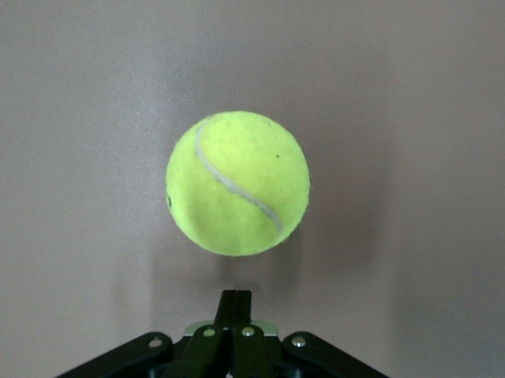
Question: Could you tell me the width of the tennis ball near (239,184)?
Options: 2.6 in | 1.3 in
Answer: 2.6 in

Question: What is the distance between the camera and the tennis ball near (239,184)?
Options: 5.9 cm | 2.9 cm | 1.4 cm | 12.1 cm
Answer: 12.1 cm

